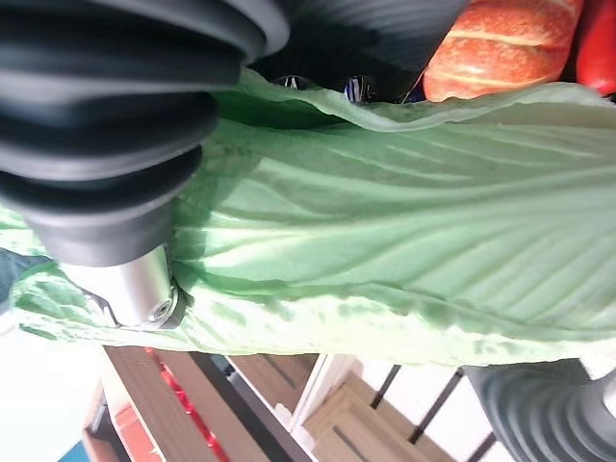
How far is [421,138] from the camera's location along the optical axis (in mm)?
86

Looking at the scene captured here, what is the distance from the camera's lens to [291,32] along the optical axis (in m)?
0.083

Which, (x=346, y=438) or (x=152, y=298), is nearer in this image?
(x=152, y=298)

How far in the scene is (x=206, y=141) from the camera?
3.40 inches

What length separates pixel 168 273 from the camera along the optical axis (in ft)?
0.284

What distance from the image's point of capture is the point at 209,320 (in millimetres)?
95

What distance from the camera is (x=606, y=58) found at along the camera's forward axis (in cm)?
30.2

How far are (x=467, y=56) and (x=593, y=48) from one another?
0.407 ft

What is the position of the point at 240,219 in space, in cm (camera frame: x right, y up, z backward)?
(-1.5, 0.7, -8.4)

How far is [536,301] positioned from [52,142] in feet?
0.401

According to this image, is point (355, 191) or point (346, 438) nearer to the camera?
point (355, 191)

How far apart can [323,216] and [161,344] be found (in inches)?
2.87

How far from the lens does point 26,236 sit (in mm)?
92

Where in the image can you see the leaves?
(404,250)

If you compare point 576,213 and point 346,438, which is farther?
point 346,438

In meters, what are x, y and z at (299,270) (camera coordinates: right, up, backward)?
(0.002, -0.007, -0.089)

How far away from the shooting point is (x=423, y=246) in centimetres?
8.7
